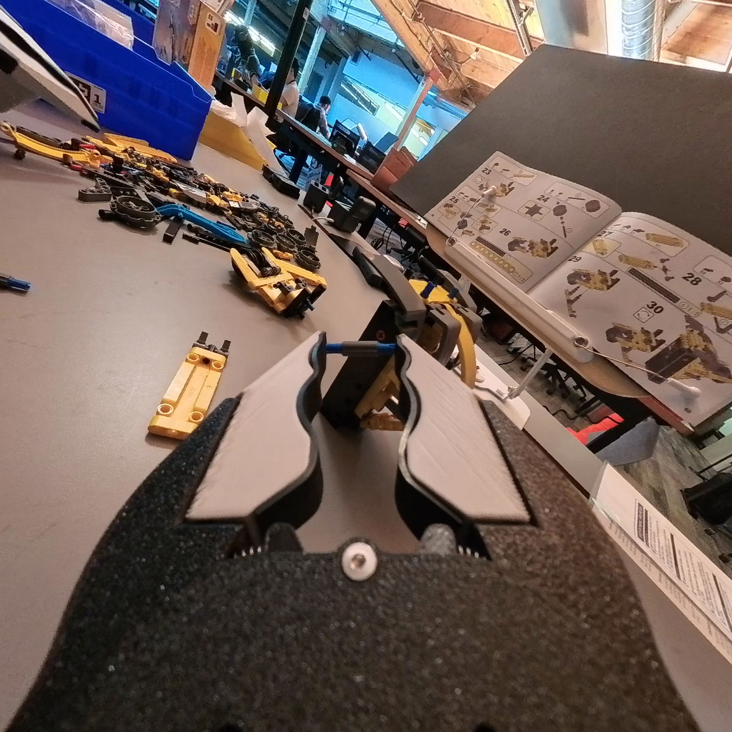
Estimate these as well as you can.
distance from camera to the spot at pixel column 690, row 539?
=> 248.6 centimeters or so.
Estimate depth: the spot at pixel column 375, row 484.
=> Looks like 22.1 centimeters.
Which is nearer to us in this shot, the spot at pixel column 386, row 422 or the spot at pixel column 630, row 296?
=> I'd say the spot at pixel column 386, row 422.
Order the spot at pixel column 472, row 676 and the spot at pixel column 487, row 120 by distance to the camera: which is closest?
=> The spot at pixel column 472, row 676 is in front.
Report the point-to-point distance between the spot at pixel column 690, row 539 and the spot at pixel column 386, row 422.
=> Looks like 370.8 centimeters.
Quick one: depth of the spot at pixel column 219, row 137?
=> It's 70.4 centimeters away.
